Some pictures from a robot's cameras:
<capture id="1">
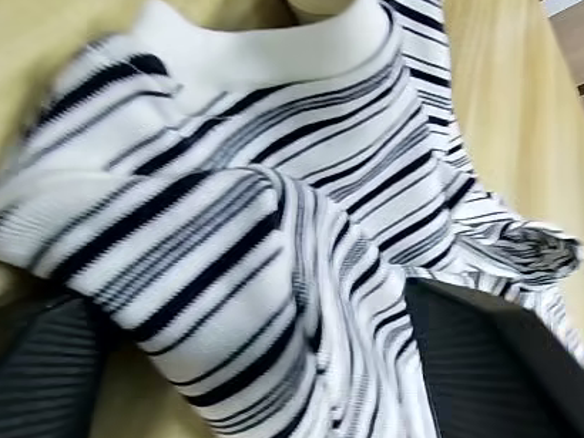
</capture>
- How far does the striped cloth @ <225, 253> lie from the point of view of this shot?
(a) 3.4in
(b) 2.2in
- a
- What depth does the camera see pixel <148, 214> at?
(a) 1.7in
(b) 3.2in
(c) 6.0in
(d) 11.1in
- b
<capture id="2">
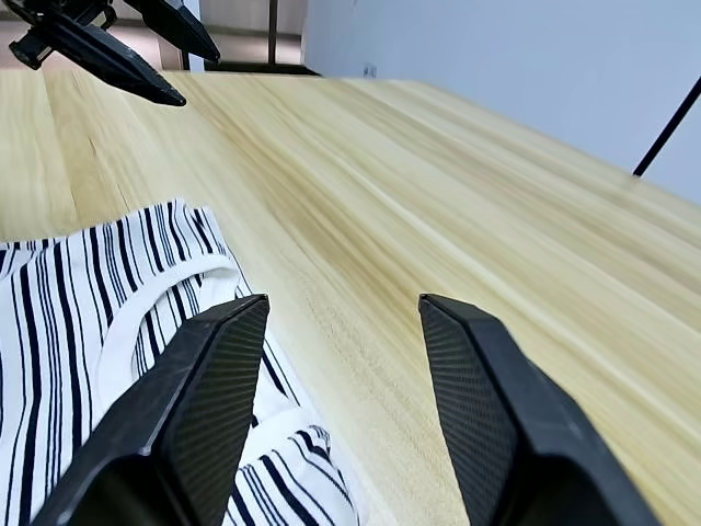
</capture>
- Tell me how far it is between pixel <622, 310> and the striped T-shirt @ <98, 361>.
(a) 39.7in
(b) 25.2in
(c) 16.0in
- c
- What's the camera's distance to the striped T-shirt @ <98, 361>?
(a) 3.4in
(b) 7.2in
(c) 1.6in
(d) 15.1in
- b
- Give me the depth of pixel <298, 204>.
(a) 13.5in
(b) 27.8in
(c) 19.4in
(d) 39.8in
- a
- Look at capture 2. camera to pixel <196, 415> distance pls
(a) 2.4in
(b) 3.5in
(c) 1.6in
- a
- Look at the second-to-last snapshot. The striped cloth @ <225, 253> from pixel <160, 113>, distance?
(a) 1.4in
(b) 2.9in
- a
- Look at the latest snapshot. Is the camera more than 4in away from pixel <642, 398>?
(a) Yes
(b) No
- a
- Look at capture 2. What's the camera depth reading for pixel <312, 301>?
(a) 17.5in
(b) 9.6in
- b
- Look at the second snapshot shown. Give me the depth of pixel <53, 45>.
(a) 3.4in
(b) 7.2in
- b
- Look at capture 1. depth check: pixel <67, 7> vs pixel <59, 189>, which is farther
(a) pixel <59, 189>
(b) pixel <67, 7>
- b
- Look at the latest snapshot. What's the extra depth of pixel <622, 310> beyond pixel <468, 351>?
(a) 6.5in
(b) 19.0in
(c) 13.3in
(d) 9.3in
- d
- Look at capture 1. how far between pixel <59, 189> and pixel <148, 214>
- 0.6in
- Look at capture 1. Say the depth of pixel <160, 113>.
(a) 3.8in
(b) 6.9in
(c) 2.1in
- a
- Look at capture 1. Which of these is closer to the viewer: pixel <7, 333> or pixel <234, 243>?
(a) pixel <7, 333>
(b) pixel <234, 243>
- a
